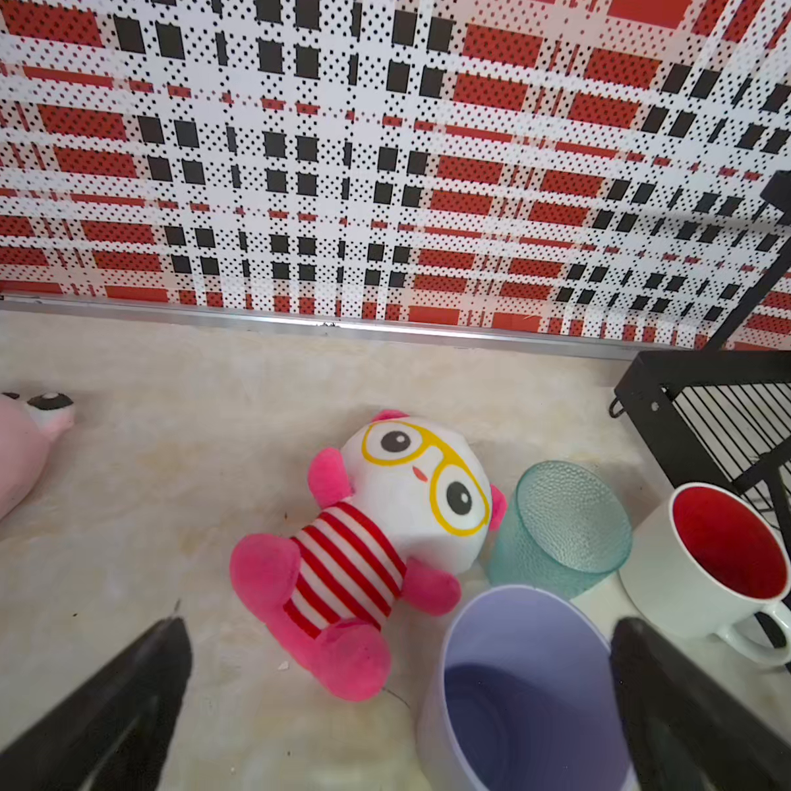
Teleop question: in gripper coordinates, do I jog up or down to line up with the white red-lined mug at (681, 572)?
down

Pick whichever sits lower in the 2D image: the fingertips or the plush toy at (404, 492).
the fingertips

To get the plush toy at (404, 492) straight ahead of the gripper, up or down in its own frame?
down

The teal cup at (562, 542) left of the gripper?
no

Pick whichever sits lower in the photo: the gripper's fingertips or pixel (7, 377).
the gripper's fingertips

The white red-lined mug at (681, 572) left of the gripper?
no

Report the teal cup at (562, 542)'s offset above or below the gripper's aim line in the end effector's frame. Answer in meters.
0.113 m down

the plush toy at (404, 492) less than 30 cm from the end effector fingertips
yes

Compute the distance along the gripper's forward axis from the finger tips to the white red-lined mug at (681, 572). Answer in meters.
roughly 0.159 m

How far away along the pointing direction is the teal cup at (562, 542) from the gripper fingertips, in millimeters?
roughly 143 mm

